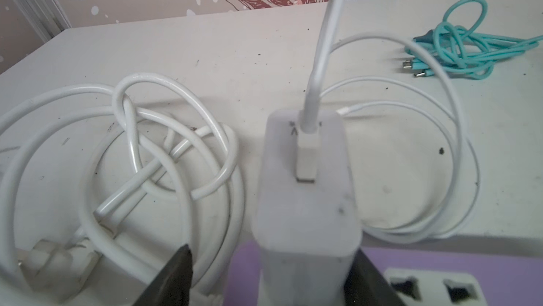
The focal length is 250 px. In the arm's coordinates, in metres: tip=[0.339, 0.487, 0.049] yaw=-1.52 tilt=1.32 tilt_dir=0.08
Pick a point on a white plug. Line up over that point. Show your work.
White plug: pixel (306, 204)
Going straight down, the gripper lands at: (268, 257)
Gap right in the picture ≈ 0.015 m
Gap up in the picture ≈ -0.002 m
Picture right, in the arm's axes = (cos(yaw), sin(yaw)) = (cos(-1.52), sin(-1.52)) = (0.051, -0.999)
Picture up, in the arm's axes = (-sin(yaw), cos(yaw)) = (0.999, 0.051)
Move = gap right * picture right + gap up * picture up = 0.015 * (0.051, -0.999) + (-0.002) * (0.999, 0.051) = (-0.001, -0.015) m
New position = tip + move = (0.339, 0.487) + (-0.001, -0.015) = (0.338, 0.472) m
Length of the move = sqrt((-0.001)^2 + (-0.015)^2) = 0.015 m
Lined up before the move (within 0.02 m)? 0.015 < 0.02, so yes
